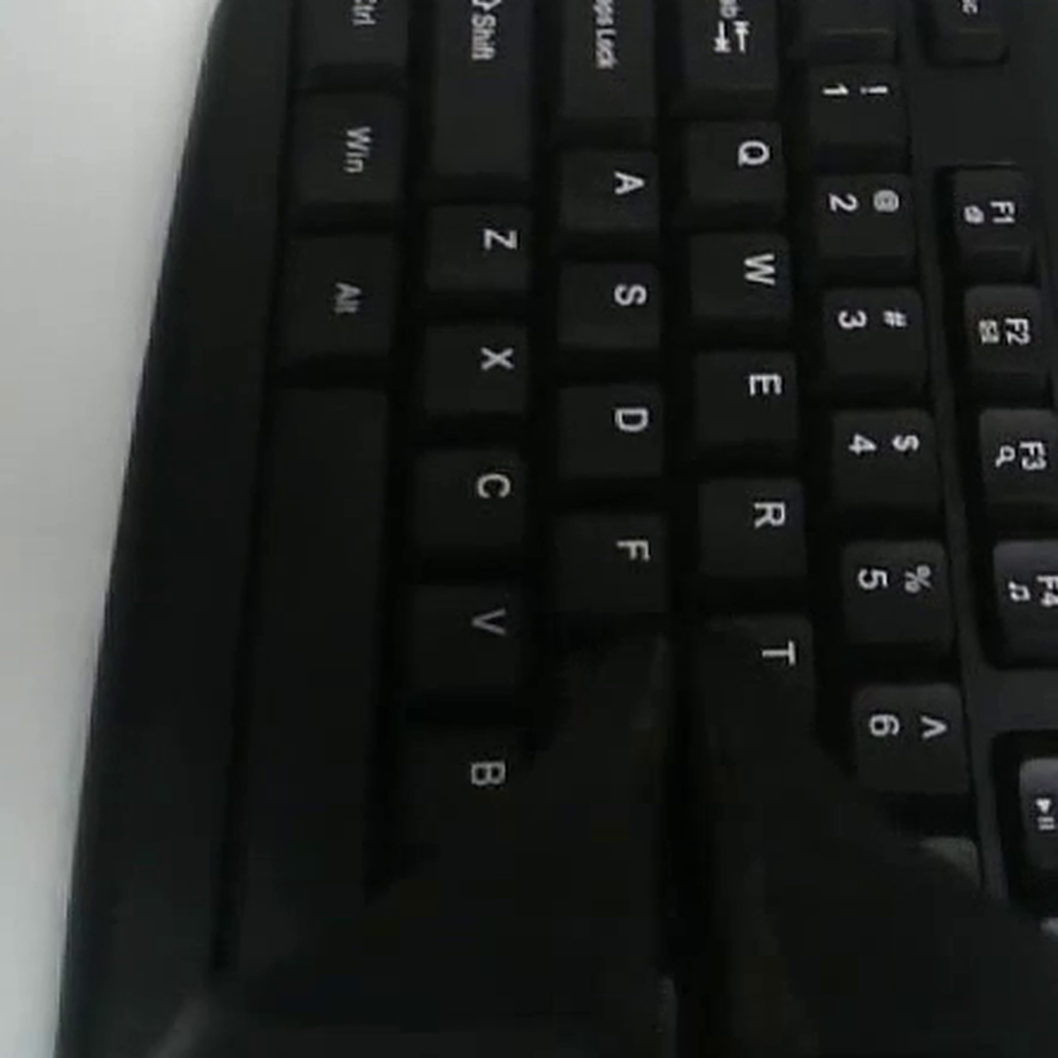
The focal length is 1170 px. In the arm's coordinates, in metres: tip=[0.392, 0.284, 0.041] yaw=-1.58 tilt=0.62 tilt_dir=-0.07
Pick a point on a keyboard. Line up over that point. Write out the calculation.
Keyboard: pixel (615, 289)
Where the gripper would land: (663, 776)
Gap right in the image ≈ -0.008 m
Gap up in the image ≈ 0.068 m
Image right, in the arm's axes = (cos(yaw), sin(yaw)) = (cos(-1.58), sin(-1.58)) = (-0.009, -1.000)
Image up, in the arm's axes = (-sin(yaw), cos(yaw)) = (1.000, -0.009)
Move = gap right · image right + gap up · image up = -0.008 · (-0.009, -1.000) + 0.068 · (1.000, -0.009) = (0.068, 0.007) m
Target = tip + move = (0.392, 0.284) + (0.068, 0.007) = (0.460, 0.291) m
Length of the move = √(0.068² + 0.007²) = 0.068 m
Lined up already (within 0.02 m)? 0.068 ≥ 0.02, so no
